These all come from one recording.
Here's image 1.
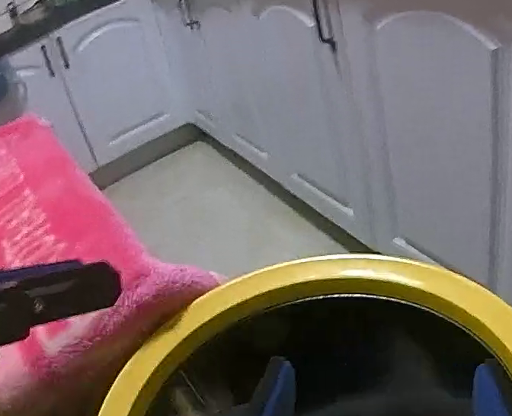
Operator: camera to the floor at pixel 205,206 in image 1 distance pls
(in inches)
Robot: 60.2 in
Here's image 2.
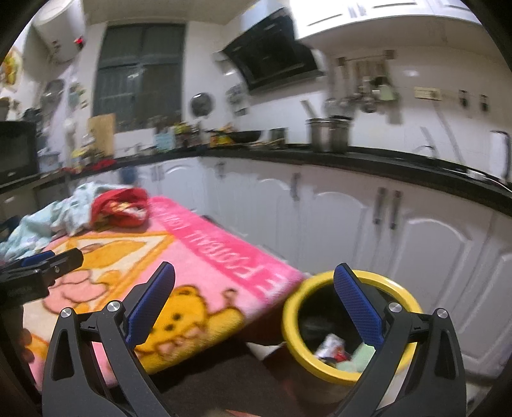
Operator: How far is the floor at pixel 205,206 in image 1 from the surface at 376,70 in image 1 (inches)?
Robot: 37.1 in
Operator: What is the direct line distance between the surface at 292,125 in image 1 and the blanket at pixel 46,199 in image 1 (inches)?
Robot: 26.7 in
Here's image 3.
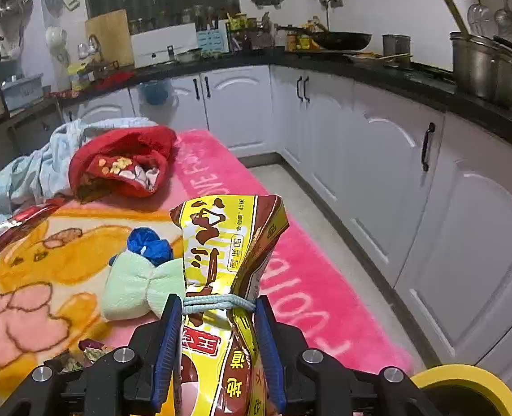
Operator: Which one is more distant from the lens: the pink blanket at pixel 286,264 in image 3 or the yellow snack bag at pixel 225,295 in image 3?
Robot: The pink blanket
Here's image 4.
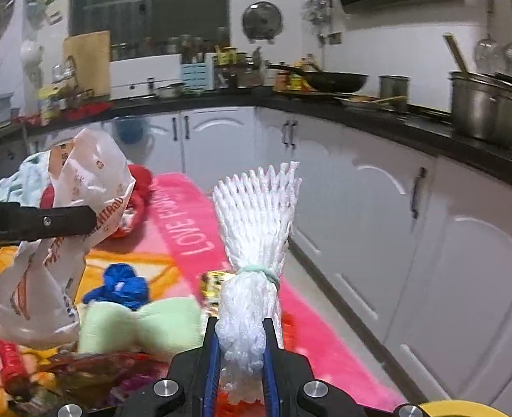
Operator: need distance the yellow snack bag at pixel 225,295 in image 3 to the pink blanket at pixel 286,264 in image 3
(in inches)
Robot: 9.3 in
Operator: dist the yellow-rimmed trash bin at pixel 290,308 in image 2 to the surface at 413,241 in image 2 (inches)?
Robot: 18.9 in
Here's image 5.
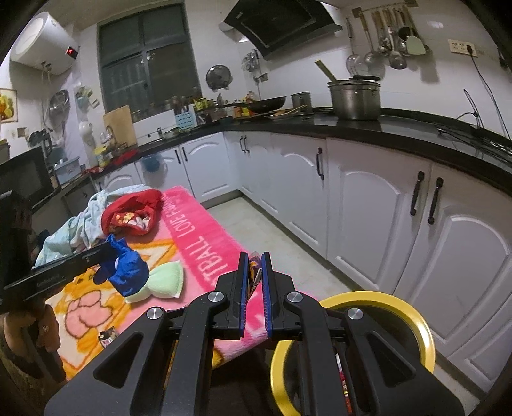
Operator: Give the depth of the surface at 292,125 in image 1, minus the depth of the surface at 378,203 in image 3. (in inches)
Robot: 6.9 in
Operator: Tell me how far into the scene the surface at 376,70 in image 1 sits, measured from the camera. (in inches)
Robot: 26.4 in
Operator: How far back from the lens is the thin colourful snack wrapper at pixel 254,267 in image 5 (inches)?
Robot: 4.7 in
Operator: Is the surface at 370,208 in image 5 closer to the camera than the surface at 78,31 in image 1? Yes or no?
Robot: Yes
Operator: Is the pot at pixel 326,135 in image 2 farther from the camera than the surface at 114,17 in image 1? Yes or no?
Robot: No
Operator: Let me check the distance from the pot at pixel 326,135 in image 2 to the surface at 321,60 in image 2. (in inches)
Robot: 28.7 in
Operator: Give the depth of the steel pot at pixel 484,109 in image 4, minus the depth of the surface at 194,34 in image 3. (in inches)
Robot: -44.5 in
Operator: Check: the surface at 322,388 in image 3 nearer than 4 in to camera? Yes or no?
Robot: Yes
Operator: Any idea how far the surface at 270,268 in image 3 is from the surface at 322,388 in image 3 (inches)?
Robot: 10.4 in
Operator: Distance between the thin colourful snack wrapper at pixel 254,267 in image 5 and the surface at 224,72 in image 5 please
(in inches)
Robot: 94.0 in
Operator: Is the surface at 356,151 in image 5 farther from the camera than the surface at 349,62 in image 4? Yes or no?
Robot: No
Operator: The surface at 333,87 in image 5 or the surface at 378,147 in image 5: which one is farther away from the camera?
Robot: The surface at 333,87 in image 5
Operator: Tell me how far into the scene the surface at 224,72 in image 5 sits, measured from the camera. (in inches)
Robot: 72.4 in
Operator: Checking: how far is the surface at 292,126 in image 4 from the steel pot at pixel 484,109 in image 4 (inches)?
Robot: 32.9 in
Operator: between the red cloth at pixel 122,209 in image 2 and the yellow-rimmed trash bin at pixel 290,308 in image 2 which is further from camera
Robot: The red cloth
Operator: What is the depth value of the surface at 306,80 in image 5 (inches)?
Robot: 47.9 in
